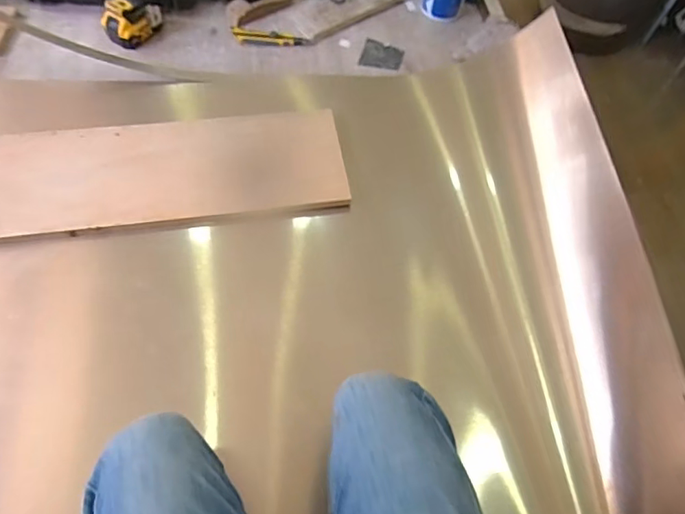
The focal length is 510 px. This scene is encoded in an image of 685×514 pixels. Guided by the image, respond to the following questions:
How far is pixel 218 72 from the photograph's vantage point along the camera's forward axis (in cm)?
118.4

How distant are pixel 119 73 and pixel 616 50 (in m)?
1.496

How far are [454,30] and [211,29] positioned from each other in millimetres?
611

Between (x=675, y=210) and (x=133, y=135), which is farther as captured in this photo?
(x=675, y=210)

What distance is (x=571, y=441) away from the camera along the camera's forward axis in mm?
690

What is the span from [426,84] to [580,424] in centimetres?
59.9

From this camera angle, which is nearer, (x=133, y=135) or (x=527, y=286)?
(x=527, y=286)

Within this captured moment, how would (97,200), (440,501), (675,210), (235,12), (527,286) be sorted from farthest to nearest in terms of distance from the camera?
(675,210)
(235,12)
(97,200)
(527,286)
(440,501)

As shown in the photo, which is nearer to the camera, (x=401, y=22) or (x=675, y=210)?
(x=401, y=22)

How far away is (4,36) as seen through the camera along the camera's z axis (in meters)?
1.135

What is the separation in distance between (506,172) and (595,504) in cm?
49.8

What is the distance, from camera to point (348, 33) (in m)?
1.245

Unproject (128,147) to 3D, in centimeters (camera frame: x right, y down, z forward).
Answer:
(-42.3, -21.6, 100.9)

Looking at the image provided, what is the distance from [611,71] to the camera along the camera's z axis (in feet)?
5.409

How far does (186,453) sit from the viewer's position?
53.2 cm

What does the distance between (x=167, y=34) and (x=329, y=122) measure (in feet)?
1.698

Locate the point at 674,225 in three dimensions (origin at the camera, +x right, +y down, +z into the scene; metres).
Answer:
(0.957, -0.090, 1.475)

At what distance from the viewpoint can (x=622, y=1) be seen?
5.624 ft

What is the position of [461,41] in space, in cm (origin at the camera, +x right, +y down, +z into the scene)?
(29.9, -54.1, 128.7)

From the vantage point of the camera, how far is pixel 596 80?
1659 millimetres

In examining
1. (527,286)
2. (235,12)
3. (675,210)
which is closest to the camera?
(527,286)

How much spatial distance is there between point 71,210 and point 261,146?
0.374 meters

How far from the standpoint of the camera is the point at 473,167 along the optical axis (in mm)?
839
